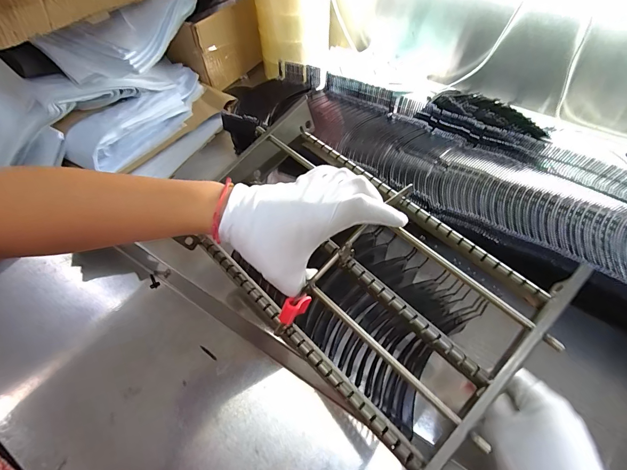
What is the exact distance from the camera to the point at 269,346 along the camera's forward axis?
1.749ft

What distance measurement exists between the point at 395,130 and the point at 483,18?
0.320m

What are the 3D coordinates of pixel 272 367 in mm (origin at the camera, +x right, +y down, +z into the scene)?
(-63, 206, 516)

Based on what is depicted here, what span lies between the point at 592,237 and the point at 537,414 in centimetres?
25.7

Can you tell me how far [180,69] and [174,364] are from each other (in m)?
0.520

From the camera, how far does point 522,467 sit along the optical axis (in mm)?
226

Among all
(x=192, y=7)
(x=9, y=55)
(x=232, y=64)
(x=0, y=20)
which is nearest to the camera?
(x=0, y=20)

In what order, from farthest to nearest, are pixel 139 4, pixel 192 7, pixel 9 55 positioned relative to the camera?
pixel 192 7 → pixel 139 4 → pixel 9 55

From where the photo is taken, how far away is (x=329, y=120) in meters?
0.602

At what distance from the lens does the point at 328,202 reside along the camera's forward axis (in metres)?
0.265

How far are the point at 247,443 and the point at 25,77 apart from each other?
1.971 feet

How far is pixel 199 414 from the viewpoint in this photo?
0.487 meters

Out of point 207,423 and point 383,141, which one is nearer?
point 207,423

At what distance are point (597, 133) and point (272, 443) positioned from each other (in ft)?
2.427

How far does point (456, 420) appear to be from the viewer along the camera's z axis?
0.226 meters

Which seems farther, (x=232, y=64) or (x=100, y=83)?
(x=232, y=64)

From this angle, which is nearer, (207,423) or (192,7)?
(207,423)

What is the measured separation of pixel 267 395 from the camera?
49.4 centimetres

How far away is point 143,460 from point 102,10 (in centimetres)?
62.6

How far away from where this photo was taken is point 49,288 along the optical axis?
1.960ft

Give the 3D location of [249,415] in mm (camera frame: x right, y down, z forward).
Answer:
(-91, 259, 479)

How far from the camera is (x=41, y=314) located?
23.31 inches

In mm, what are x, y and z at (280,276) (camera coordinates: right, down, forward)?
(-27, 34, 275)
